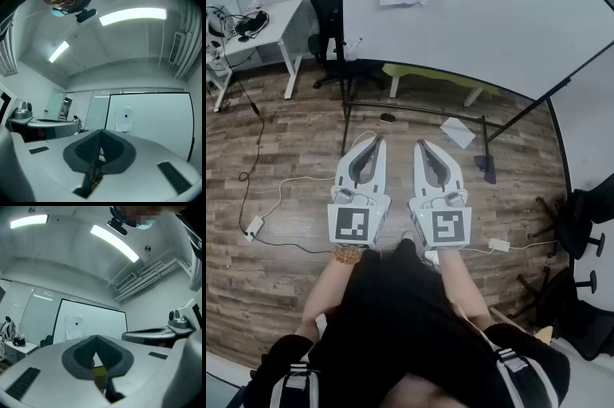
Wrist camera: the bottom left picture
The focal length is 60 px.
1. Depth to the point at (78, 278), please.
2.08 meters
2. Between the small dark magnet at (76, 323) and the whiteboard at (103, 324), what's closest to the camera?
the small dark magnet
3. What's the range from the camera to the point at (131, 304)?
2.59 meters
4. Could you figure out which of the point at (83, 298) and the point at (136, 298) is farther away?
the point at (136, 298)
5. Tell me which of the point at (118, 305) and the point at (94, 297) sits nearer to the lens.
the point at (94, 297)
6. Estimate how far from the lens the point at (127, 314) is.
2.67 meters
7. Please give distance of the whiteboard at (103, 324) from the small dark magnet at (76, 323).
0.38 meters
